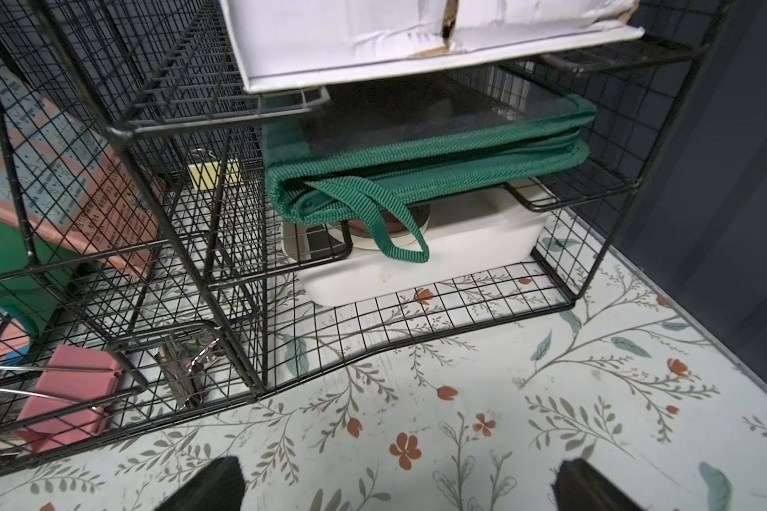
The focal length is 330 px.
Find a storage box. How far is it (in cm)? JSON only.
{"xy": [305, 40], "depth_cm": 11.8}
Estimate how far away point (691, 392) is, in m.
0.201
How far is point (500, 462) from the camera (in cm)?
17.7
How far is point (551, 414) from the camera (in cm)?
19.4
